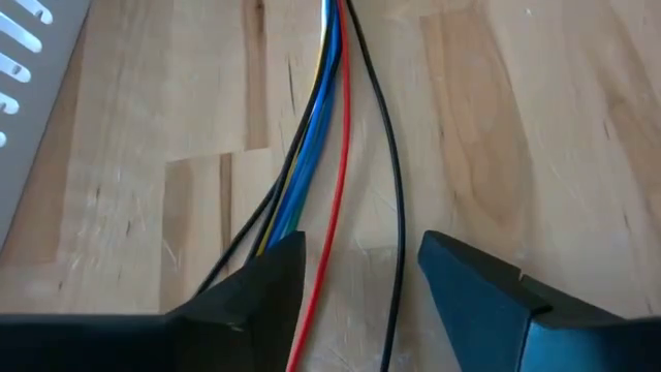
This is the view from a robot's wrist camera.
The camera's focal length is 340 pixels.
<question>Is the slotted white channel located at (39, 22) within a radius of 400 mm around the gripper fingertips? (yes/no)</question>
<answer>yes</answer>
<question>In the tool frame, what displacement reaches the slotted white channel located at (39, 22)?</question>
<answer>133 mm to the left; 74 mm up; 58 mm forward</answer>
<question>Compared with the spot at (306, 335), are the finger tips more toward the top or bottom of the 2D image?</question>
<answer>top</answer>
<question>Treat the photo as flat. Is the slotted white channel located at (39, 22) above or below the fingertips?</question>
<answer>above</answer>
